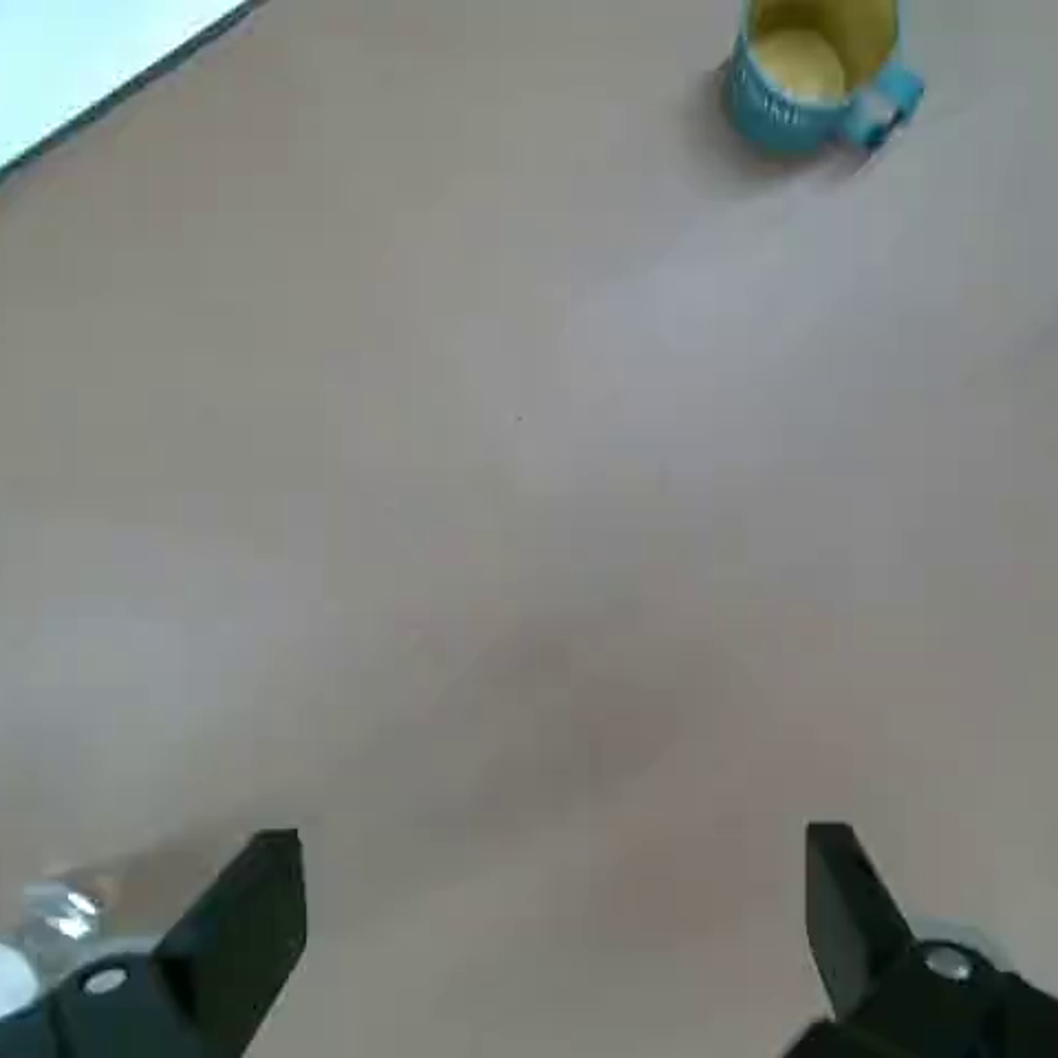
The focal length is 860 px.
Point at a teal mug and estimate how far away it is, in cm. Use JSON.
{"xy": [818, 76], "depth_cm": 49.8}
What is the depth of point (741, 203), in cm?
52.7
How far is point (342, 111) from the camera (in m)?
0.531
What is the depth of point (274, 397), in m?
0.558
